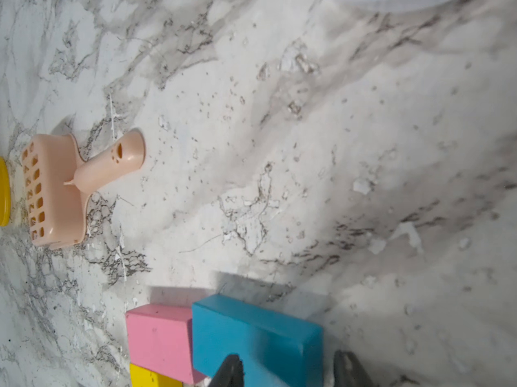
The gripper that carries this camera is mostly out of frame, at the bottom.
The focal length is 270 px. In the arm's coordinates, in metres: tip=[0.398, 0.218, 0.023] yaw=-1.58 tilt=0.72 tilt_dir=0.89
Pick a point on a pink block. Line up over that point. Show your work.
Pink block: pixel (160, 341)
Spot straight below the gripper: (285, 370)
Gap right in the picture ≈ -0.079 m
Gap up in the picture ≈ -0.013 m, after correcting for the viewing angle (in raw pixels, the point is above the landing spot)
Picture right, in the arm's axes = (cos(yaw), sin(yaw)) = (cos(-1.58), sin(-1.58)) = (-0.009, -1.000)
Picture up, in the arm's axes = (-sin(yaw), cos(yaw)) = (1.000, -0.009)
Move = gap right · picture right + gap up · picture up = -0.079 · (-0.009, -1.000) + (-0.013) · (1.000, -0.009) = (-0.012, 0.079) m
Goal = tip + move = (0.398, 0.218) + (-0.012, 0.079) = (0.386, 0.297) m
Length of the move = √((-0.012)² + 0.079²) = 0.080 m
Lined up to begin with (within 0.02 m)? 0.080 ≥ 0.02, so no
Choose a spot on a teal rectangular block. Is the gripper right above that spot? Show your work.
Teal rectangular block: pixel (227, 328)
Spot straight below the gripper: (285, 370)
Gap right in the picture ≈ -0.028 m
Gap up in the picture ≈ 0.007 m
Picture right, in the arm's axes = (cos(yaw), sin(yaw)) = (cos(-1.58), sin(-1.58)) = (-0.009, -1.000)
Picture up, in the arm's axes = (-sin(yaw), cos(yaw)) = (1.000, -0.009)
Move = gap right · picture right + gap up · picture up = -0.028 · (-0.009, -1.000) + 0.007 · (1.000, -0.009) = (0.007, 0.028) m
Goal = tip + move = (0.398, 0.218) + (0.007, 0.028) = (0.405, 0.246) m
Length of the move = √(0.007² + 0.028²) = 0.029 m
Lined up (within 0.02 m)? 0.029 ≥ 0.02, so no
